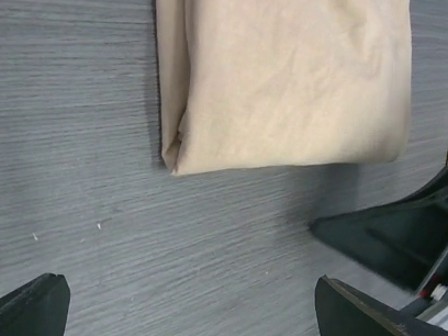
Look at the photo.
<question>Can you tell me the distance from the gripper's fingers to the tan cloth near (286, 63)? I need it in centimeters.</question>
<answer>17.1 cm</answer>
